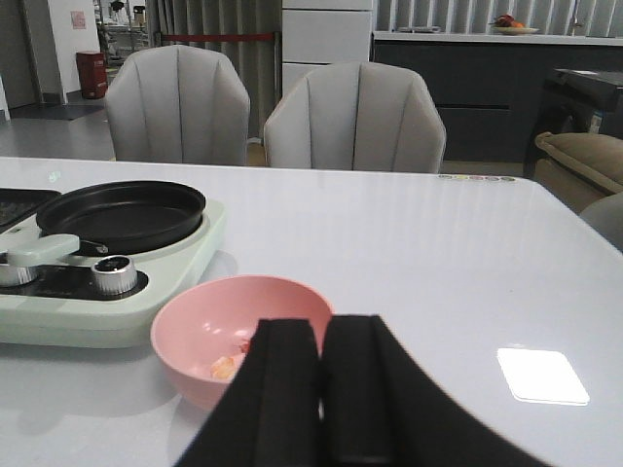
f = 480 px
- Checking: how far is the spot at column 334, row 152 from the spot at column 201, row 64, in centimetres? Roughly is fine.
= 71
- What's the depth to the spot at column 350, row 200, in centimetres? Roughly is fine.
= 76
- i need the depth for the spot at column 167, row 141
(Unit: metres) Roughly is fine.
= 1.78
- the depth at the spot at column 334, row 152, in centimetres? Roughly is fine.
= 136
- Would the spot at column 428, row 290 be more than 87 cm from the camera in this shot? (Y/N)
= N
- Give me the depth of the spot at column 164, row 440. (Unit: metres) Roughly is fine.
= 0.33
